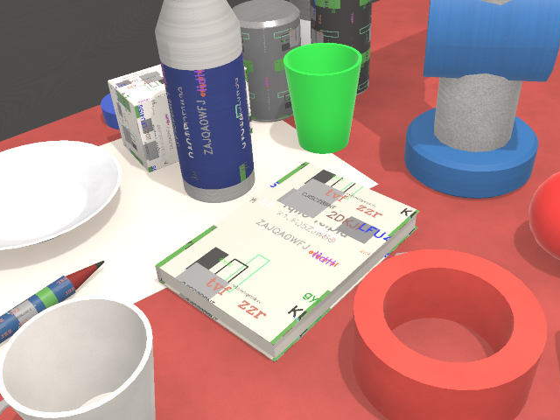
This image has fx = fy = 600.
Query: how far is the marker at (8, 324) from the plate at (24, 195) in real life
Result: ~17.4 centimetres
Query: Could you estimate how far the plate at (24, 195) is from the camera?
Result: ~55.8 centimetres
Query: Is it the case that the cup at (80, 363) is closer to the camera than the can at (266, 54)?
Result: yes
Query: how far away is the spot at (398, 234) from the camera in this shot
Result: ~47.5 centimetres
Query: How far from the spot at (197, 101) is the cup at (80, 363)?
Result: ~21.8 centimetres
